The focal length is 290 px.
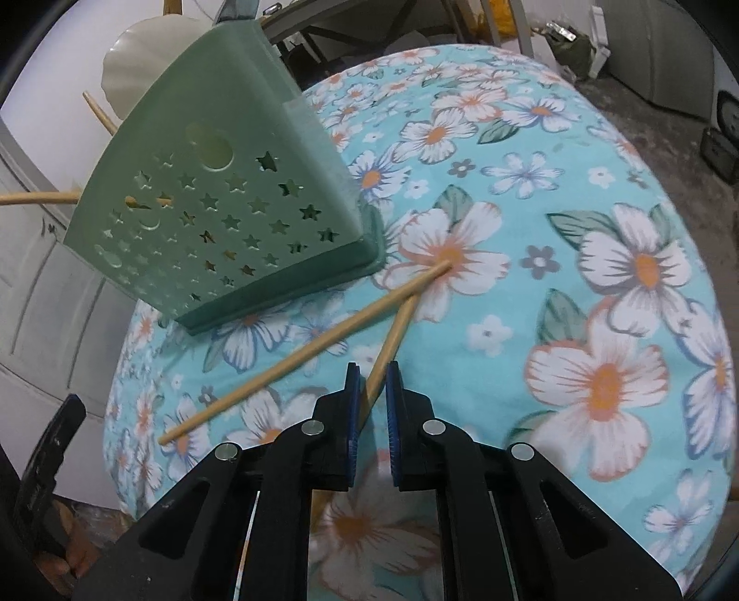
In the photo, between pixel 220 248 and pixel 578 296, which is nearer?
pixel 578 296

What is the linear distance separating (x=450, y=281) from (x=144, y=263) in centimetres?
18.1

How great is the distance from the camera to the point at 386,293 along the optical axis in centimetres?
14.3

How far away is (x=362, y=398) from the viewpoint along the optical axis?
0.116 m

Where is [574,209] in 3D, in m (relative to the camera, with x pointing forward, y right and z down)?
(0.115, 0.102, -0.049)

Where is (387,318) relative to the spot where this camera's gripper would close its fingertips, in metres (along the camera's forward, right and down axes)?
(0.006, 0.004, -0.030)

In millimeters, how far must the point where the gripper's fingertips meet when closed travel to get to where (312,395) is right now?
34

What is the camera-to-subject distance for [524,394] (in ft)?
0.309

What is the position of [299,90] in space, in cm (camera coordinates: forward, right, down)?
(10.5, -3.8, -10.4)

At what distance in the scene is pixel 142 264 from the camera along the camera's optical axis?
0.435ft

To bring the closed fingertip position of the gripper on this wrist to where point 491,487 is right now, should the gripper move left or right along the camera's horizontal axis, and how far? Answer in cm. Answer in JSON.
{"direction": "right", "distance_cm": 3.0}

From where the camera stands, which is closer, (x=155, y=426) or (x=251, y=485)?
(x=251, y=485)

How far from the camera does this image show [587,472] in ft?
0.224

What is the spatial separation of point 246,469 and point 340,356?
78 mm

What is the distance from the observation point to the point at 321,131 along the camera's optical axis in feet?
0.398

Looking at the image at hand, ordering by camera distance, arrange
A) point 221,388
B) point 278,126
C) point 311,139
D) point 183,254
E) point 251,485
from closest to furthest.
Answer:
point 251,485, point 278,126, point 311,139, point 183,254, point 221,388

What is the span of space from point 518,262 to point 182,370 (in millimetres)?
241

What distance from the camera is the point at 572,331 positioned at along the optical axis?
3.77 inches

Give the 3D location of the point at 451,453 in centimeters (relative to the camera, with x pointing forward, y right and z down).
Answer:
(6.5, 1.9, 3.9)

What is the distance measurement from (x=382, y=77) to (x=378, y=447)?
41.8cm

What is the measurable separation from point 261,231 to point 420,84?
0.267 m

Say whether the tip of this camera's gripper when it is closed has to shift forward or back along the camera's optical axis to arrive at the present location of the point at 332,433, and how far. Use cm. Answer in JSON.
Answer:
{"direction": "back", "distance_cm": 5.2}

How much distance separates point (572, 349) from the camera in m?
0.093

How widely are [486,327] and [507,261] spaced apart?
0.034 m

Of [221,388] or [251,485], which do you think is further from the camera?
[221,388]

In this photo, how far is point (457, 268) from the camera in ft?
0.434

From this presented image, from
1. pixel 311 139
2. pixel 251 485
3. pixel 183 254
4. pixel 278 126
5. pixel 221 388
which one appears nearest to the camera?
pixel 251 485
